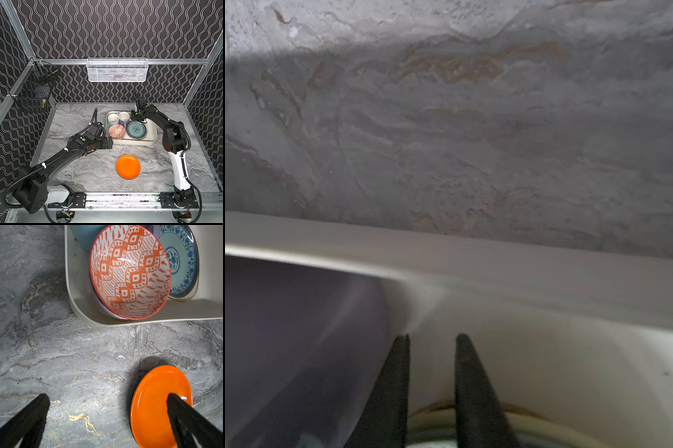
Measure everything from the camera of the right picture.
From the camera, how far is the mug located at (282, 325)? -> About 8 centimeters.
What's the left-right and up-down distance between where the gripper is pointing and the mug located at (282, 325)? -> Left: 4 centimeters, up: 2 centimeters.
